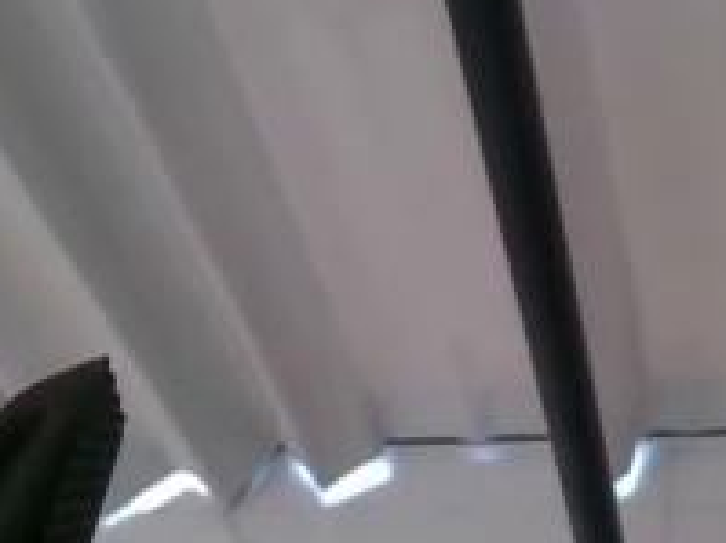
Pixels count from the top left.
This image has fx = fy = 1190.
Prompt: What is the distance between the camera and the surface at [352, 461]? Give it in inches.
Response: about 64.5 in

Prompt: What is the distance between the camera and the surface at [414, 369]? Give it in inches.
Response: about 61.9 in

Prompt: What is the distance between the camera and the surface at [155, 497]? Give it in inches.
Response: about 67.2 in

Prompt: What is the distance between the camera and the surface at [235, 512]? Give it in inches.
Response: about 64.8 in

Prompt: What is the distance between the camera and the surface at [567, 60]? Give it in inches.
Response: about 47.4 in

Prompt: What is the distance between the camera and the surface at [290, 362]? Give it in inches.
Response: about 60.4 in

